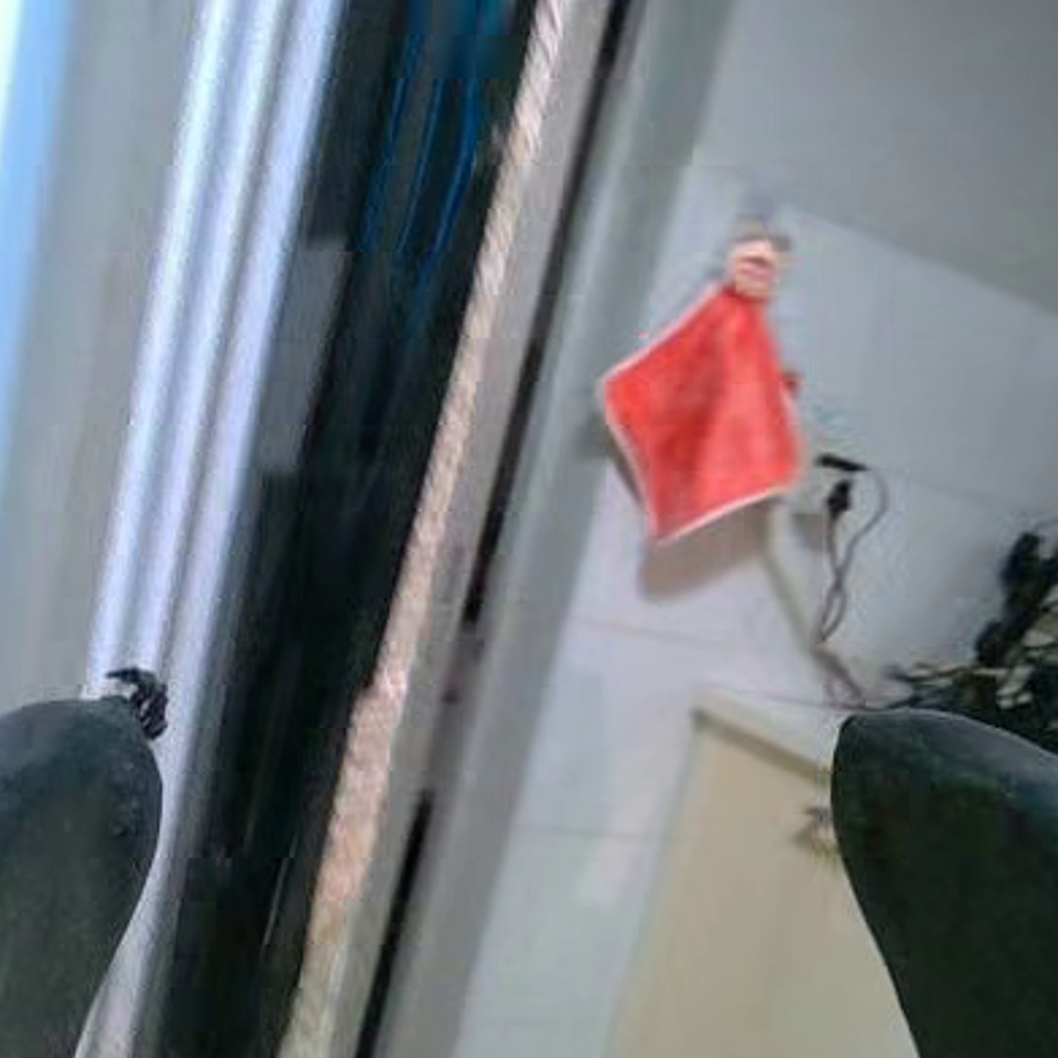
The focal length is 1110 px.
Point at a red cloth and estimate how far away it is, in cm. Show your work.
Location: (699, 409)
Endpoints: (671, 329), (741, 508)
Size in pixels = √((741 − 671)² + (508 − 329)²) = 192 px
Physical size ≈ 16.5 cm
Depth = focal length × physical size / size in pixels = 1110 × 16.5 / 192 = 95.4 cm
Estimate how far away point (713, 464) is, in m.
0.957
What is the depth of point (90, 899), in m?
0.088
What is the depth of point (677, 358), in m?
0.951
